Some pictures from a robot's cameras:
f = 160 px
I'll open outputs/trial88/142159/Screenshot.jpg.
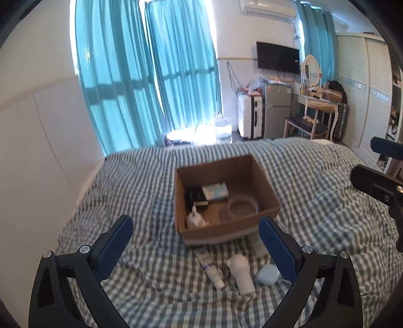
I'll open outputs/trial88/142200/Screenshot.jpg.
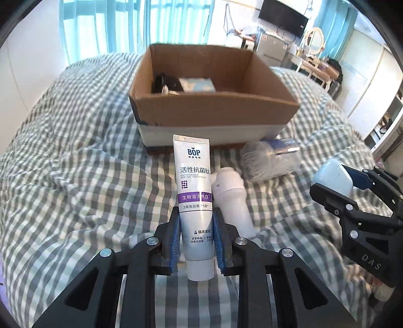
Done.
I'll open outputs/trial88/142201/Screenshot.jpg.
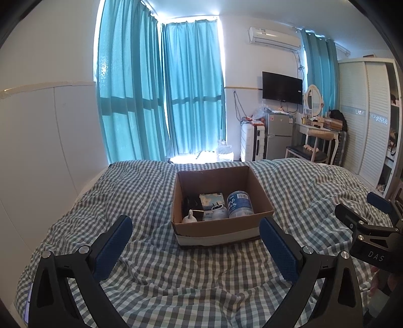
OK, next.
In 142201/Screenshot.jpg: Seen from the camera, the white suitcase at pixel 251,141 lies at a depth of 192.0 cm.
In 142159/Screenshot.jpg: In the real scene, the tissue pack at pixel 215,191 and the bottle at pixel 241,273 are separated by 23.9 cm, point to point.
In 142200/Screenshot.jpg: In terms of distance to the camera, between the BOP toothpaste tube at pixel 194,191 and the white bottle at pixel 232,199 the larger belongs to the white bottle.
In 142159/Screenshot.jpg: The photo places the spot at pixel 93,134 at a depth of 73.6 cm.
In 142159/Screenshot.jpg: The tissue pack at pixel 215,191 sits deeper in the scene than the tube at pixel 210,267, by 14.0 cm.
